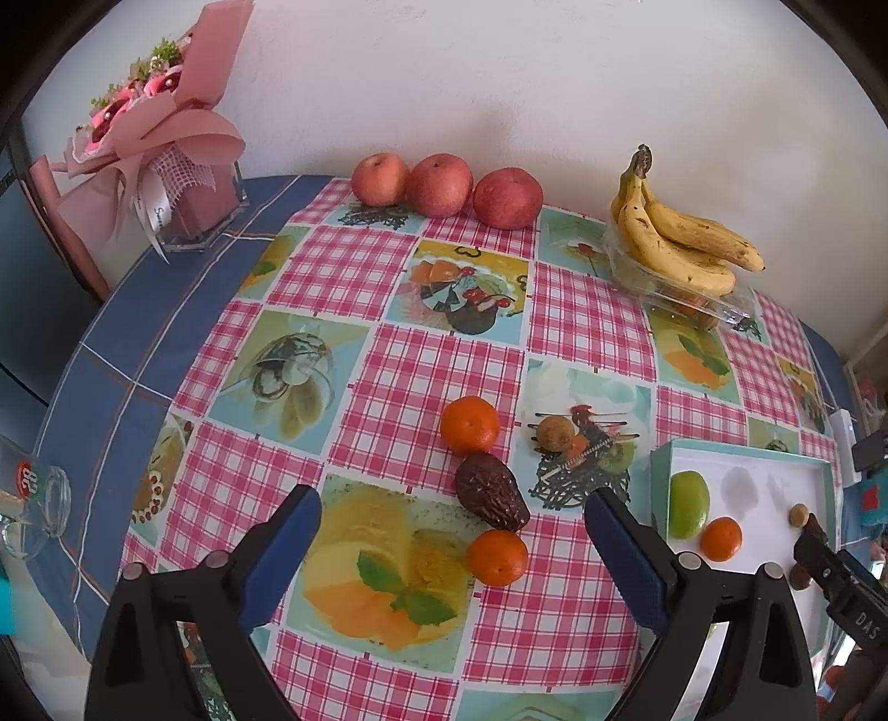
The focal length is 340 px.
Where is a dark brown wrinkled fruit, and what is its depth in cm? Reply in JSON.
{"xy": [488, 491], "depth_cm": 19.4}
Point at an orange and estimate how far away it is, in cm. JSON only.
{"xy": [498, 554], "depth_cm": 17.7}
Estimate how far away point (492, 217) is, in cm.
33.4
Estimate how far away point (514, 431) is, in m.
0.243
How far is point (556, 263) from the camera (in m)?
0.335
